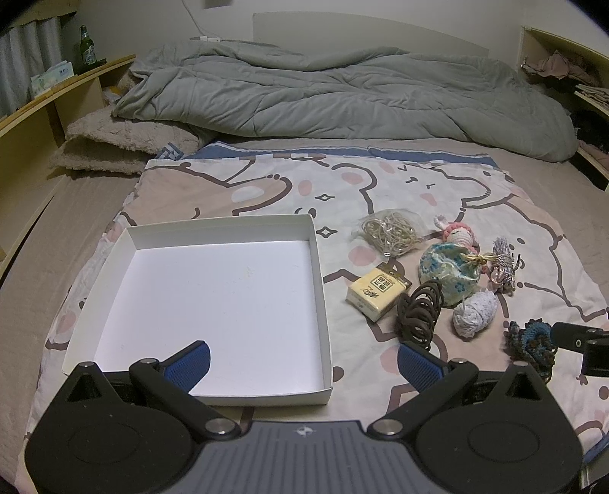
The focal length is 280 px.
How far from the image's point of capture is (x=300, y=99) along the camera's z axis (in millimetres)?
714

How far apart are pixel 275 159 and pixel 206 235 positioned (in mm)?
273

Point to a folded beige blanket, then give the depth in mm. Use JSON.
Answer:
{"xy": [121, 140], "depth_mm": 569}

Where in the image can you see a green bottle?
(86, 47)

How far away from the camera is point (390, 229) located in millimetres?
421

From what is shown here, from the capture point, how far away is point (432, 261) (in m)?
0.369

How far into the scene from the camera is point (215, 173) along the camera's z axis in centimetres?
57.6

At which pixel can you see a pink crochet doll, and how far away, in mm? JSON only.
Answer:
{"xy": [458, 235], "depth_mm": 408}

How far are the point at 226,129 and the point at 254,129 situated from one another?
7.8 centimetres

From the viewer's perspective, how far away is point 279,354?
1.053ft

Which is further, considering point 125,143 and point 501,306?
point 125,143

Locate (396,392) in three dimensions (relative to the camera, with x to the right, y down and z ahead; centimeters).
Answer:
(10.1, 12.6, 28.2)

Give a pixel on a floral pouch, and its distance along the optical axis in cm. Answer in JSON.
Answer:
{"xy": [450, 274], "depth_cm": 35.1}

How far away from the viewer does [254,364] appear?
12.30 inches

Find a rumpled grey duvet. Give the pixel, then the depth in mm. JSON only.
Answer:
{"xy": [323, 95], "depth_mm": 730}

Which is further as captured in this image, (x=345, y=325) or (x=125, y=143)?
(x=125, y=143)

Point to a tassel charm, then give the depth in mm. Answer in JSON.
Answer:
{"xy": [502, 266], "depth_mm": 379}

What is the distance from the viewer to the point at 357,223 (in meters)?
0.472

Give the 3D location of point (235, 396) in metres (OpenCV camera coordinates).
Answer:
(-0.066, 0.115, 0.251)

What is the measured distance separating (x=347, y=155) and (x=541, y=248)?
496mm

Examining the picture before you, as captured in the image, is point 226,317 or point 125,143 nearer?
point 226,317

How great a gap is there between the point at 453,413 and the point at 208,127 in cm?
82.5

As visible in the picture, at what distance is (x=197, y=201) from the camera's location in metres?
0.529
